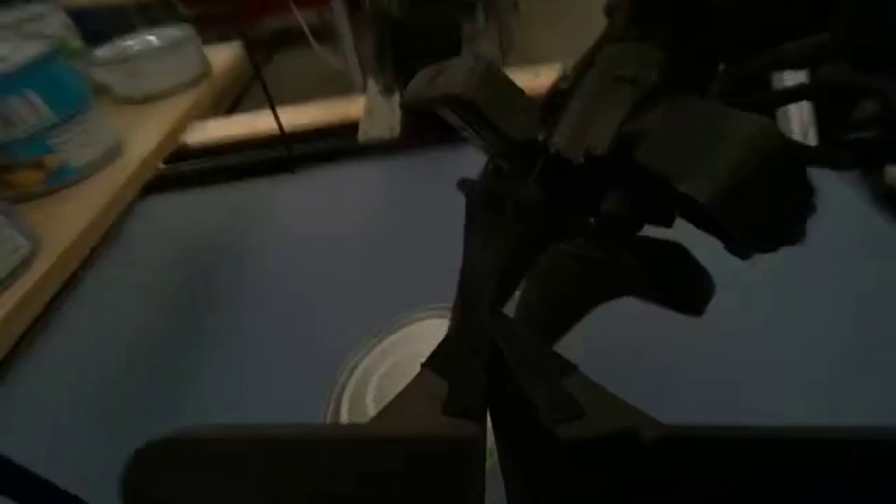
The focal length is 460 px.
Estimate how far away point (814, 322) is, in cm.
29.4
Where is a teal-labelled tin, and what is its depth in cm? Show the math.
Position in the image: (45, 86)
Edges: (46, 41), (46, 128)
Size in pixels = 128 - 41 = 87 px
Real size ≈ 4.9 cm
Depth = focal length × real size / size in pixels = 460 × 4.9 / 87 = 25.9 cm
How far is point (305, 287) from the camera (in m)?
0.39
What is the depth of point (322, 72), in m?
3.01
